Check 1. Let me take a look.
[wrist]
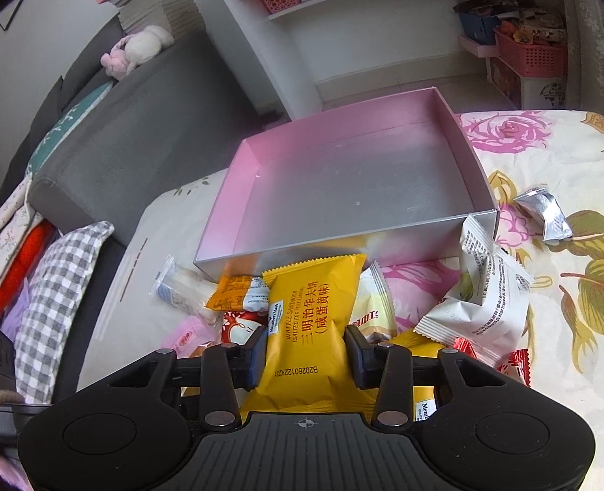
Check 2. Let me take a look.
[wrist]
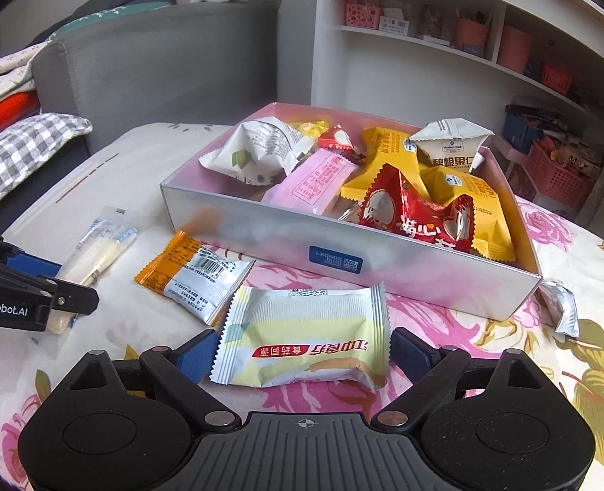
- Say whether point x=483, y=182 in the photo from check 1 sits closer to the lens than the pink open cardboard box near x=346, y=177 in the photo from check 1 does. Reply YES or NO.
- YES
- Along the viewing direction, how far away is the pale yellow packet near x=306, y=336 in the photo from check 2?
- About 138 millimeters
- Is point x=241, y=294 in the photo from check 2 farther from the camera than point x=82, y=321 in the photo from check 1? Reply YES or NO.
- NO
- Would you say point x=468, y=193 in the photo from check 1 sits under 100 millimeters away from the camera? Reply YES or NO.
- NO
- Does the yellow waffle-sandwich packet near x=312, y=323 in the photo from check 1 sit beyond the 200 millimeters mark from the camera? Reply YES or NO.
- NO
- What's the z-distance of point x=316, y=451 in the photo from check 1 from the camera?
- About 46 millimeters
